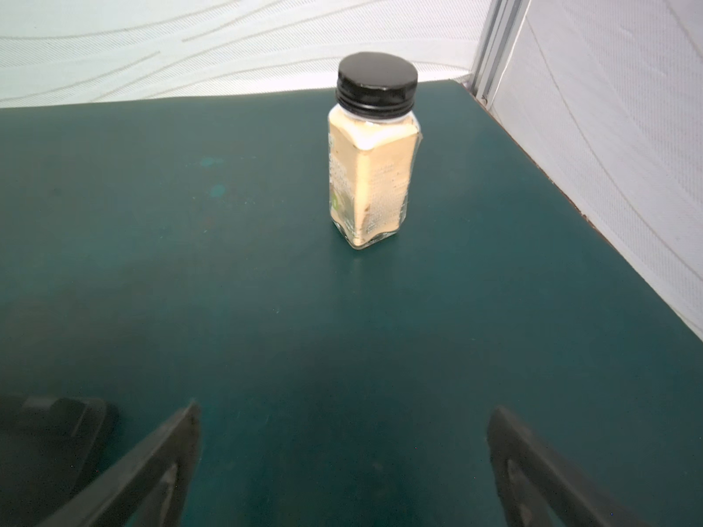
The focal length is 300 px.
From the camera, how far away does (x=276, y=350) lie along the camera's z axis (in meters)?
0.172

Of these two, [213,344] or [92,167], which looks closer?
[213,344]

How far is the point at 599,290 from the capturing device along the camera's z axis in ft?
0.671

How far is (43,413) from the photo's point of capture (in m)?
0.138

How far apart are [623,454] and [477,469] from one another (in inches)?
2.87

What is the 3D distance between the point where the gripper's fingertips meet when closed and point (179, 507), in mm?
51

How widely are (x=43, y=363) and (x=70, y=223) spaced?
111 millimetres

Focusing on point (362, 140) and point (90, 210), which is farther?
point (90, 210)

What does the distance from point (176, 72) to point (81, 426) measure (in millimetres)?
359

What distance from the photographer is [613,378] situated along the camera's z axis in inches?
6.70

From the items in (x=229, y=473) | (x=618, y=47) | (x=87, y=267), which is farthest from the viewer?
(x=618, y=47)

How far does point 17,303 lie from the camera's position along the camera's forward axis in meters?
0.183

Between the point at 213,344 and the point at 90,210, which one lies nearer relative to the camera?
the point at 213,344

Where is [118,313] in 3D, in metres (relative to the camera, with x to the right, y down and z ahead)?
(-0.145, 0.029, 0.181)

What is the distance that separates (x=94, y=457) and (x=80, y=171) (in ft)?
0.790

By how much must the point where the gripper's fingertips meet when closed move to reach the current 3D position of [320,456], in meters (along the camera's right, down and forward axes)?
(-0.012, 0.039, 0.048)

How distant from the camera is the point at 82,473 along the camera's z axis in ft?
0.420

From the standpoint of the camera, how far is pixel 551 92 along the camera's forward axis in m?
0.326

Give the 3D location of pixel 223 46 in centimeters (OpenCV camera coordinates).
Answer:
(-14.8, -23.6, 33.2)

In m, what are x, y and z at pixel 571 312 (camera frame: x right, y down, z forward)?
(0.141, 0.029, 0.194)

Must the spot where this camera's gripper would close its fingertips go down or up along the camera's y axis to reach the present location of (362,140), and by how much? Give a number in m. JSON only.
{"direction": "up", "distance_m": 0.107}

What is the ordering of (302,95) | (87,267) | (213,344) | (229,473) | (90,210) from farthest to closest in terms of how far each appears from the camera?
1. (302,95)
2. (90,210)
3. (87,267)
4. (213,344)
5. (229,473)

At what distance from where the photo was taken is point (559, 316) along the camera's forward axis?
192 mm

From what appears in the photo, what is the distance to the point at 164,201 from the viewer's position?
241mm

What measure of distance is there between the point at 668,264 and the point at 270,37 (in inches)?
17.29

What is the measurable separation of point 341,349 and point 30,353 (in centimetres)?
17.7

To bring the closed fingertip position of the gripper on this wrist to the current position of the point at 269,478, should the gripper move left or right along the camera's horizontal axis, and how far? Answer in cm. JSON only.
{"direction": "left", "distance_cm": 3.4}
